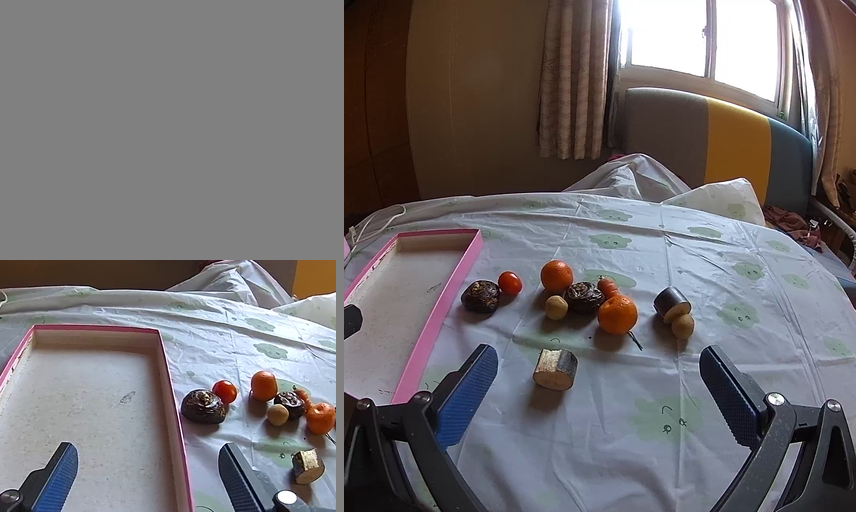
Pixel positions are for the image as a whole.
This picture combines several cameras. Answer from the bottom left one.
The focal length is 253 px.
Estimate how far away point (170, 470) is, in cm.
21.6
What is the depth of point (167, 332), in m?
0.410
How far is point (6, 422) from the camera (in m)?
0.233
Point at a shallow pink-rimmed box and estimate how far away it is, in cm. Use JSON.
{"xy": [173, 421], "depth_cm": 23.5}
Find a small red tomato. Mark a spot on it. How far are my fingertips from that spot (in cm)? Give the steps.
Where the fingertips would meet: at (147, 443), depth ≈ 13.1 cm
Small red tomato: at (225, 391), depth ≈ 28.2 cm
Forward = object depth - fingertip depth = 28.2 - 13.1 = 15.1 cm
Right of the fingertips ≈ 9.0 cm
Down from the fingertips ≈ -1.9 cm
Distance = √(forward² + right² + down²) = √(15.1² + 9.0² + (-1.9)²) = 17.7 cm
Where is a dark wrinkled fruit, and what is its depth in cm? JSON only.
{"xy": [203, 406], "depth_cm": 25.5}
